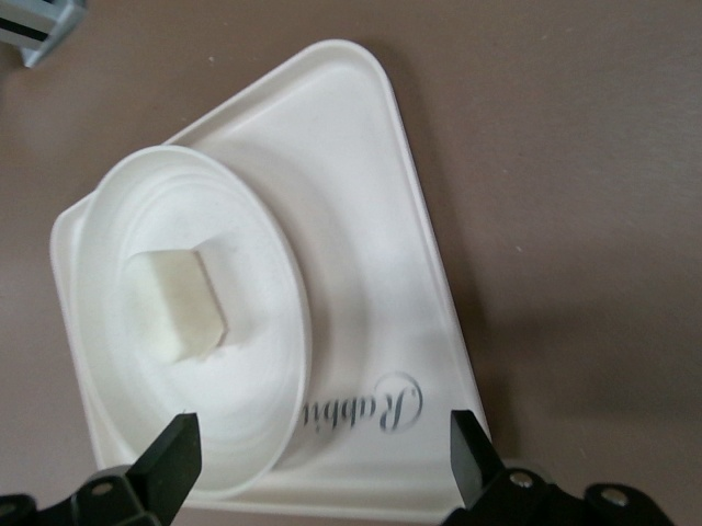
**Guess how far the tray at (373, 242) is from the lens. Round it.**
about 0.20 metres

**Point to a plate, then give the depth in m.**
(253, 285), 0.24 metres

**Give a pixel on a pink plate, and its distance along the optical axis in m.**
not in this picture

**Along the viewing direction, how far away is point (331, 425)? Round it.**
about 0.22 metres

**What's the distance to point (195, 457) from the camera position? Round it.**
about 0.14 metres

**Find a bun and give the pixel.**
(177, 306)

